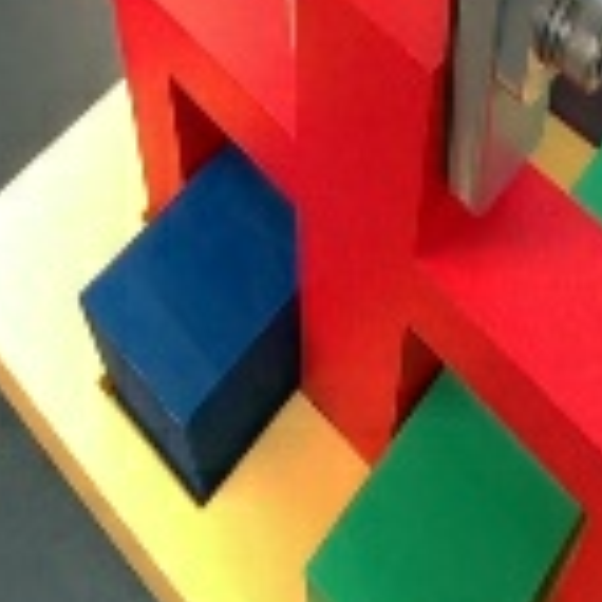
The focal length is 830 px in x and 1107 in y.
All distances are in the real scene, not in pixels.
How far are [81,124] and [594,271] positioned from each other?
0.167 m

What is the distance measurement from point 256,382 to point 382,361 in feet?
0.120

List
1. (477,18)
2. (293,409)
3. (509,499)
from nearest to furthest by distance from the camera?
(477,18) → (509,499) → (293,409)

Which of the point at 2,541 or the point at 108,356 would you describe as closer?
the point at 108,356

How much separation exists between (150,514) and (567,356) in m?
0.108

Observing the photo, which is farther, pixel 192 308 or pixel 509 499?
pixel 192 308

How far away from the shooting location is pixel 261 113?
0.162 m

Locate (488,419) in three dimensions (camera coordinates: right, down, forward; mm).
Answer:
(40, 19, 174)

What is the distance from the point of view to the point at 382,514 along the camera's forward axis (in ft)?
0.546

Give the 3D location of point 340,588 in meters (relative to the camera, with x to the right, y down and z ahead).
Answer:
(0.008, 0.042, 0.160)

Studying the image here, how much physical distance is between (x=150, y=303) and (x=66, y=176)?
2.78 inches

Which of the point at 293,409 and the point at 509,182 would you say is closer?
the point at 509,182

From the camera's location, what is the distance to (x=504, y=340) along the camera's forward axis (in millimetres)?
134

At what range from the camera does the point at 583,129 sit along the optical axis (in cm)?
24.3

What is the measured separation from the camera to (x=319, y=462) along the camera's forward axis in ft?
0.666

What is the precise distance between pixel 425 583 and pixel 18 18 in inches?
10.69

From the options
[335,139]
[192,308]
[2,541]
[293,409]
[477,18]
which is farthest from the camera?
[2,541]

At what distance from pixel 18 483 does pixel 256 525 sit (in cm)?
10.2

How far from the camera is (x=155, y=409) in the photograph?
0.614ft

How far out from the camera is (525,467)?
169 mm

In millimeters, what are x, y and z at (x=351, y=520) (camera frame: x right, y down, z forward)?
(10, 33, 166)

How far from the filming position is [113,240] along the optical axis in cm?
23.5

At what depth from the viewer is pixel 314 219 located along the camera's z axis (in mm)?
164
